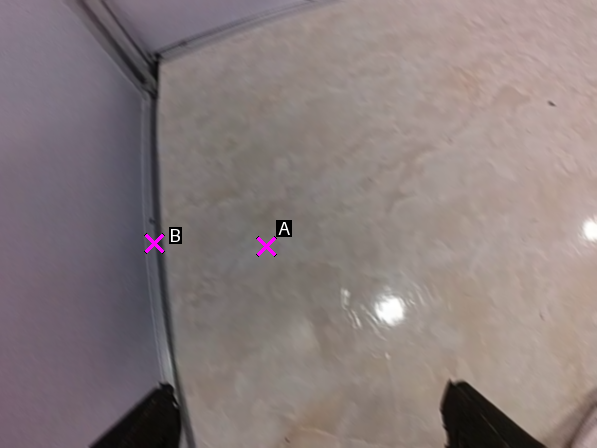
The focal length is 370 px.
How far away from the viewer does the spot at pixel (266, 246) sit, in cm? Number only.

29.0

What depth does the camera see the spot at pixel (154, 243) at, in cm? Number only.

34.4

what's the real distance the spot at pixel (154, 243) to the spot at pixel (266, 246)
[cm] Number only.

12.7

